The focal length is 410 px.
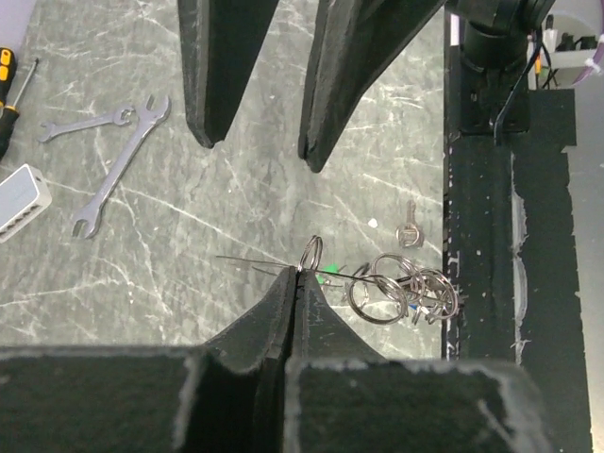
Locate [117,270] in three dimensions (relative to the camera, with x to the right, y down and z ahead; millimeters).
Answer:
(-232, 55, 521)

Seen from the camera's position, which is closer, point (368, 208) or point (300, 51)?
point (368, 208)

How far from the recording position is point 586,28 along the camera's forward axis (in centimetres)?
42.4

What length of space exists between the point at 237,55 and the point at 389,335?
1.119 feet

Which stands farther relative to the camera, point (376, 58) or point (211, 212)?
point (211, 212)

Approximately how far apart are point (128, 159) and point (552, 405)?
56.3 centimetres

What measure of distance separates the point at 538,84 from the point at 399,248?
23.1cm

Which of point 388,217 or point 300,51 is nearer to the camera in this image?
point 388,217

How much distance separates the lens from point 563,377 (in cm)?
34.1

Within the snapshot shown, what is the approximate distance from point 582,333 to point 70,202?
2.066 ft

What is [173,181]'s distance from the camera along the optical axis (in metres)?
0.535

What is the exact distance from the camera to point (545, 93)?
0.417m

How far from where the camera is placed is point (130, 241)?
1.732 feet

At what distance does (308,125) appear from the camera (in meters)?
0.099

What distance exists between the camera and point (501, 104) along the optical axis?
1.371 feet

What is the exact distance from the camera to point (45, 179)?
1.989ft

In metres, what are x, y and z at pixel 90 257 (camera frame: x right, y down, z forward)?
(-0.276, 0.040, 0.540)

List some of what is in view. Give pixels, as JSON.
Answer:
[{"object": "small split ring", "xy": [311, 252]}]
